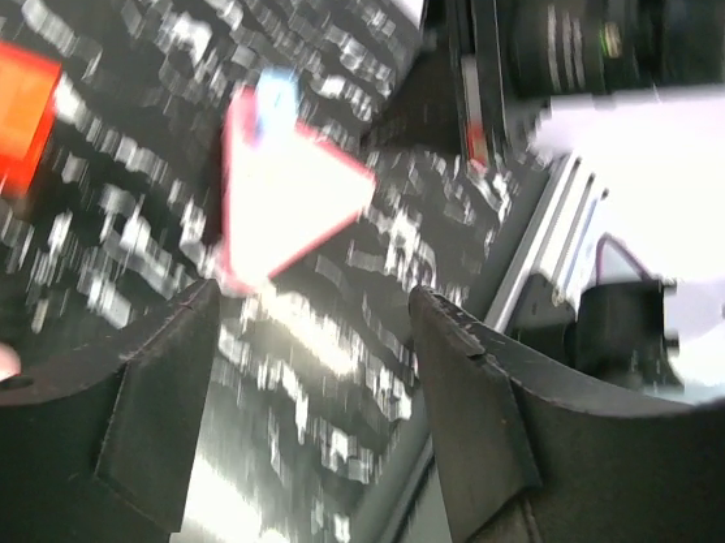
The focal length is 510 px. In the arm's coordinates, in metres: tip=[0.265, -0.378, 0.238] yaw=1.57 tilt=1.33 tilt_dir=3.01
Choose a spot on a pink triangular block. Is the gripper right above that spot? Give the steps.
Pink triangular block: pixel (296, 190)
Where the gripper would land: (151, 389)
Error right in the picture ≈ 0.077 m
Error up in the picture ≈ 0.147 m
Picture right, in the arm's axes = (cos(yaw), sin(yaw)) = (cos(1.57), sin(1.57)) = (0.001, 1.000)
Picture up, in the arm's axes = (-sin(yaw), cos(yaw)) = (-1.000, 0.001)
Move = error right × picture right + error up × picture up = 0.077 × (0.001, 1.000) + 0.147 × (-1.000, 0.001) = (-0.147, 0.077) m
New position = tip + move = (0.265, -0.378) + (-0.147, 0.077) = (0.118, -0.301) m
Distance to move = √((-0.147)² + 0.077²) = 0.166 m
Lined up (within 0.02 m)? 0.166 ≥ 0.02, so no
